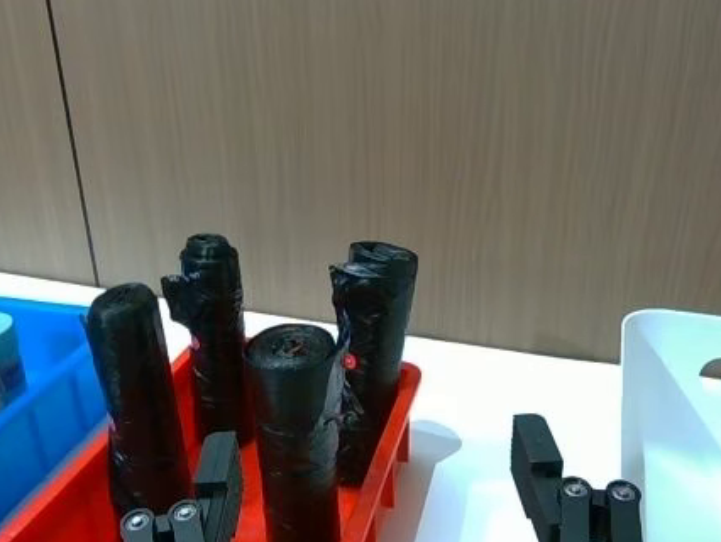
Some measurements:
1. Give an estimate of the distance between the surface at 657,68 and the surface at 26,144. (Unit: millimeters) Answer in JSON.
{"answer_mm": 639}
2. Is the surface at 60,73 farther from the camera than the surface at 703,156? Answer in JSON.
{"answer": true}
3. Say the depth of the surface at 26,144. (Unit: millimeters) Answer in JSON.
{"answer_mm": 726}
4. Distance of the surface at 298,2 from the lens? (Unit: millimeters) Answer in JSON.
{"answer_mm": 570}
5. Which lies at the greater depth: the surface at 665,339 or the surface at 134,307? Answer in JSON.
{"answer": "surface at 665,339"}
